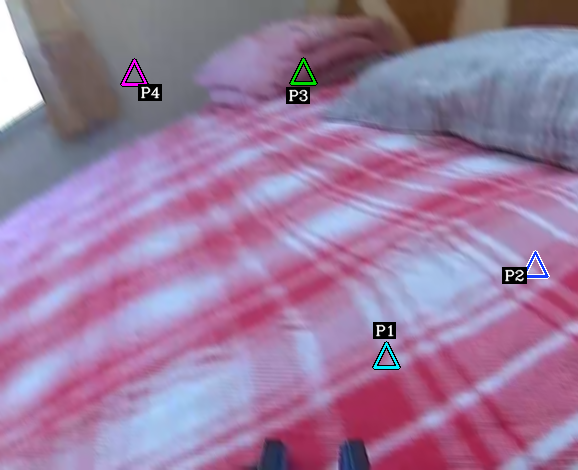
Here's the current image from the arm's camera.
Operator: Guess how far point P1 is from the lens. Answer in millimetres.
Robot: 188 millimeters or so.
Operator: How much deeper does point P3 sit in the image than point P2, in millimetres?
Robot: Close to 836 millimeters.
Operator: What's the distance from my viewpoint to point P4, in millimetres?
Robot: 2079 millimeters, roughly.
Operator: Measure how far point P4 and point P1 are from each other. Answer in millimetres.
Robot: It's about 2296 millimeters.
